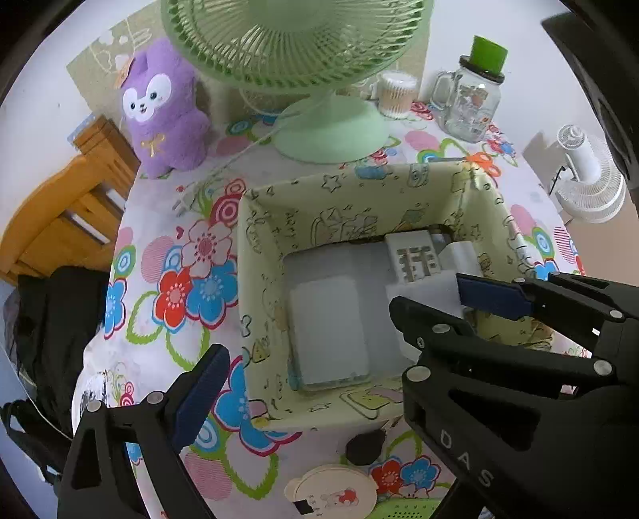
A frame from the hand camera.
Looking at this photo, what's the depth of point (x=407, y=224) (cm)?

21.3cm, roughly.

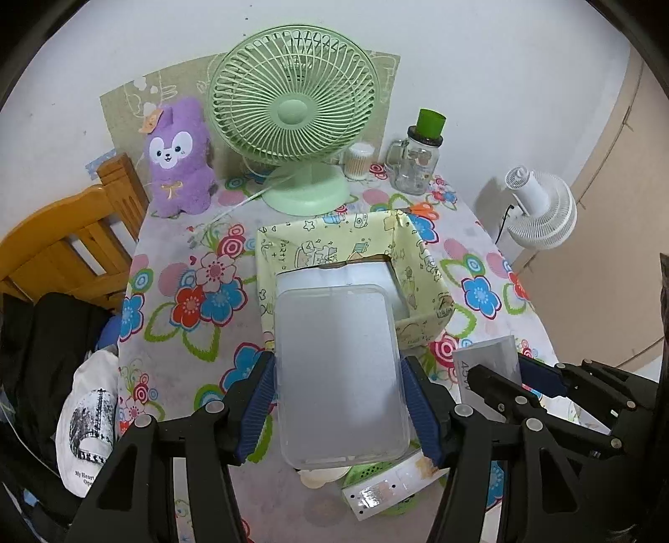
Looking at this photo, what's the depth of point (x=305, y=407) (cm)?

10.3cm, roughly.

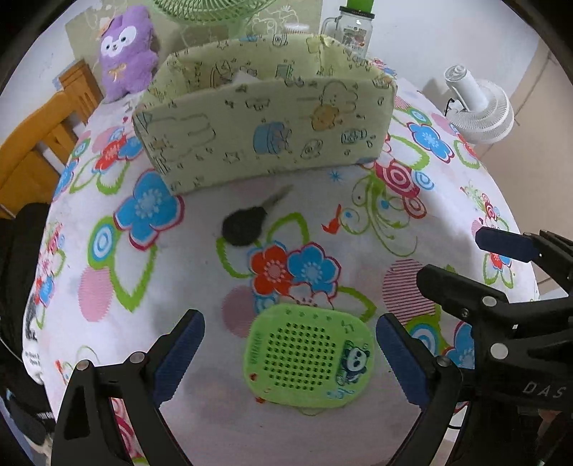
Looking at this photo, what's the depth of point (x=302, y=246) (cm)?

17.4cm, roughly.

